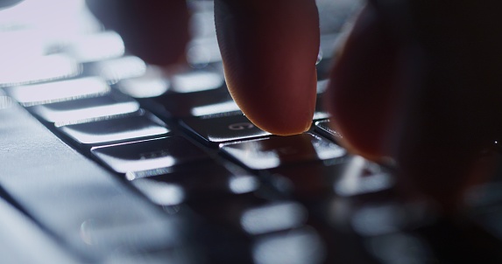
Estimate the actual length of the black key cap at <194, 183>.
15 millimeters

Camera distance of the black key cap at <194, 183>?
142 millimeters

